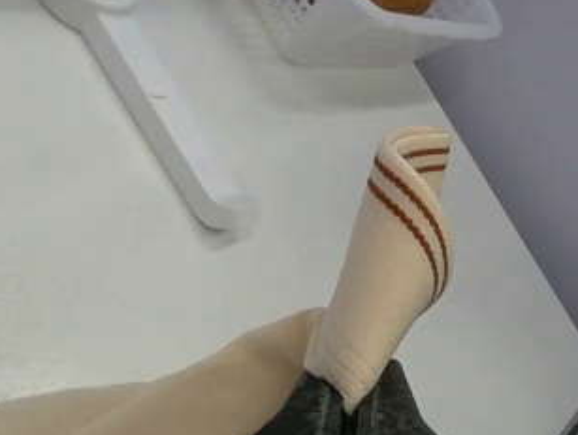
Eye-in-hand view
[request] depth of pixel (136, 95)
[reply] about 47.4 cm
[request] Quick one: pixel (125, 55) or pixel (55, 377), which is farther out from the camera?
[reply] pixel (125, 55)
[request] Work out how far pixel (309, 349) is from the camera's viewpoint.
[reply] about 13.2 cm
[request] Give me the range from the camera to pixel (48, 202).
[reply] about 40.5 cm
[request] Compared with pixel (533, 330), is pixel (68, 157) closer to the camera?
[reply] yep
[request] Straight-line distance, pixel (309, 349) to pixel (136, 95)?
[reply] about 36.8 cm
